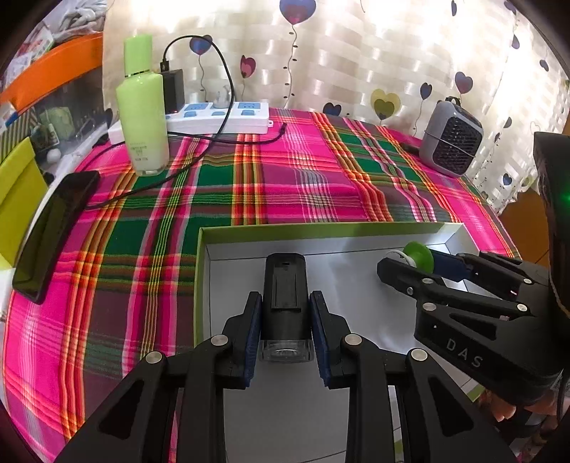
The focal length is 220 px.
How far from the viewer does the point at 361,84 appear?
1.166ft

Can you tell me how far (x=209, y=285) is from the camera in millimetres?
137

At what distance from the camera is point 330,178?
0.753 feet

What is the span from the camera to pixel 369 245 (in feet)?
0.560

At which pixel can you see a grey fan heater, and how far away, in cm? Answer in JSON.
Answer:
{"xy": [451, 139], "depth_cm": 25.7}

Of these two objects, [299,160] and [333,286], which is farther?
[299,160]

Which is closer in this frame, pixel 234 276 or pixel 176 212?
pixel 234 276

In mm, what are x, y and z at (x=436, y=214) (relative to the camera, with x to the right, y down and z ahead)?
(191, -35, 228)

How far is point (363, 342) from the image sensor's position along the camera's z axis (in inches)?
2.92

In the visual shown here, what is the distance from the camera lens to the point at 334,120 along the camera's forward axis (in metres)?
0.356

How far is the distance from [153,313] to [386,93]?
55.1 centimetres

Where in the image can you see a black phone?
(53, 230)

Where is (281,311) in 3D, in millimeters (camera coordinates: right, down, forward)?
(-2, 37, 111)

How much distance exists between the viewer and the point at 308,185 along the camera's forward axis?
0.215 meters

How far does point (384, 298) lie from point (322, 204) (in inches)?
4.01

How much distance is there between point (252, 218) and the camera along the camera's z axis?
18.1 cm

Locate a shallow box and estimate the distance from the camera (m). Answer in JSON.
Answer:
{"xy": [321, 229], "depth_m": 0.144}

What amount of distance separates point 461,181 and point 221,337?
1.605ft

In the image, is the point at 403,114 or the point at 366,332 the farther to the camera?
the point at 403,114

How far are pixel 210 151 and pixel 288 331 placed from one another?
0.219 meters

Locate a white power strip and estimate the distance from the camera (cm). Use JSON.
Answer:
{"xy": [220, 117], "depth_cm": 24.9}

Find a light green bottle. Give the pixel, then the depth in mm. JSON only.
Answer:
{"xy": [141, 106], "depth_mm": 139}
